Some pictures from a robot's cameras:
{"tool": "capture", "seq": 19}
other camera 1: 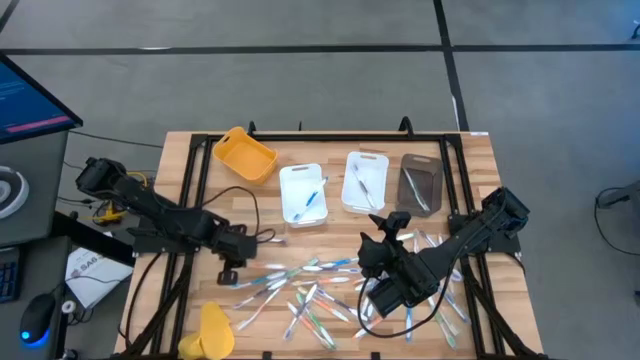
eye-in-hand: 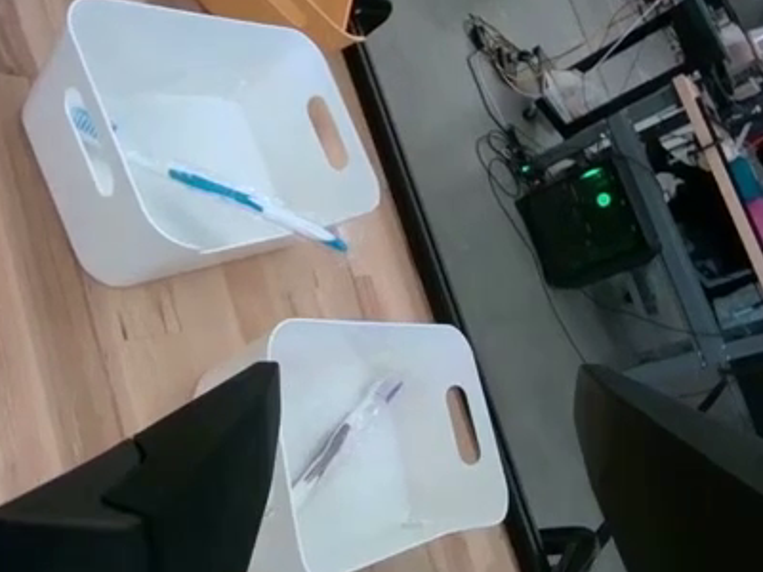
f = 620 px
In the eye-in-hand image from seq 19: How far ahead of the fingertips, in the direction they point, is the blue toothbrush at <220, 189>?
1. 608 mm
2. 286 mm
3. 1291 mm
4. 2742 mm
2
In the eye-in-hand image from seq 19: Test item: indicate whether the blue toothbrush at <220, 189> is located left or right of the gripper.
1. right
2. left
2
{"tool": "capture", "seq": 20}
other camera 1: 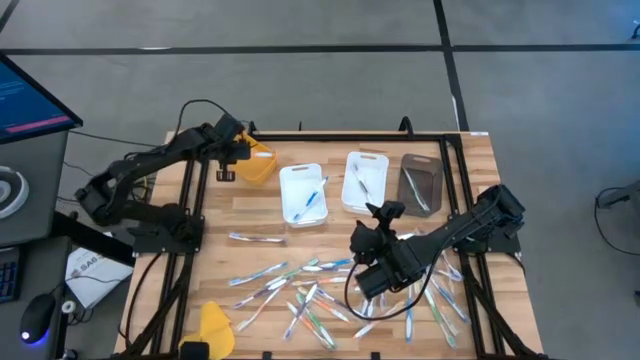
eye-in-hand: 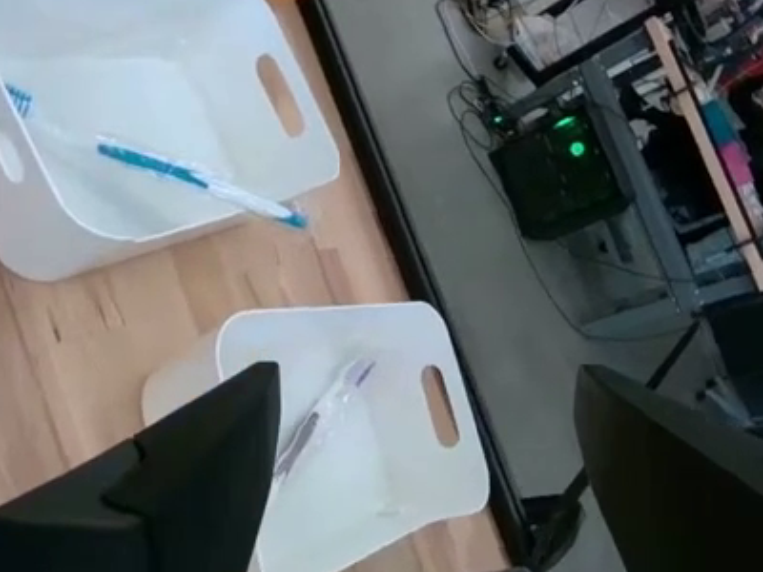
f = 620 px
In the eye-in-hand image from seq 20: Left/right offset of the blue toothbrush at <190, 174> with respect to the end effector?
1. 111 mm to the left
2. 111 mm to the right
1
